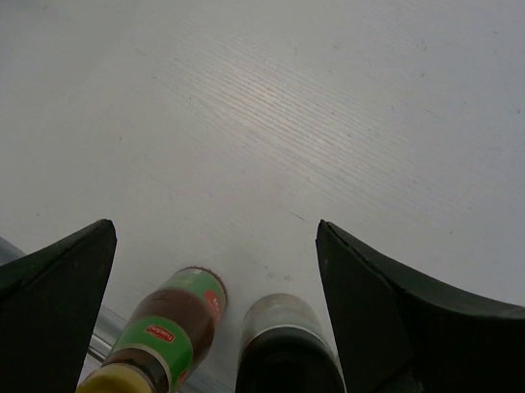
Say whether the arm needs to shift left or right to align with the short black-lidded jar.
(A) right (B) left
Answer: A
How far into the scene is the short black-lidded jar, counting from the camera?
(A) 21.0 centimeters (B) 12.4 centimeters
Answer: A
